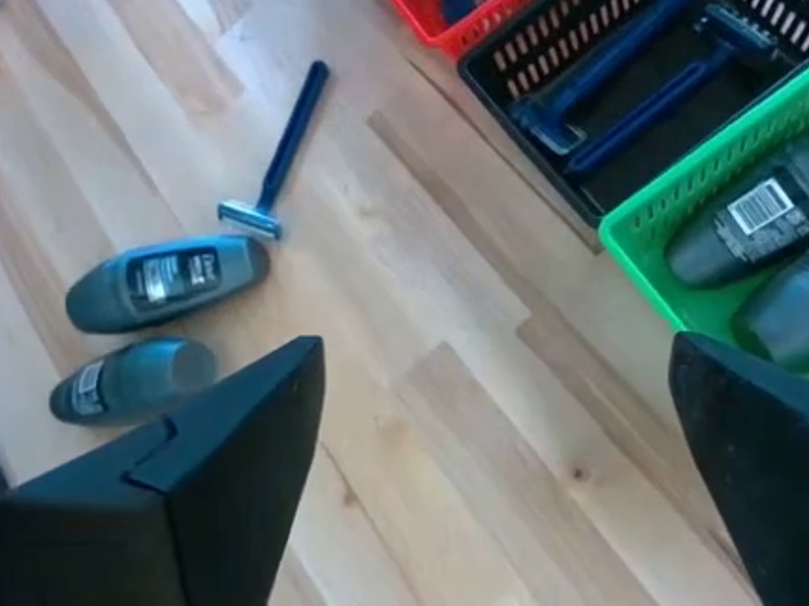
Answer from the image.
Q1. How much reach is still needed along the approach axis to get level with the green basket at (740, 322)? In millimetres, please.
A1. 139

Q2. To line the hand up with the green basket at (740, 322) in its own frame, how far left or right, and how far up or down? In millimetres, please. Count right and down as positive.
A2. 110, 58

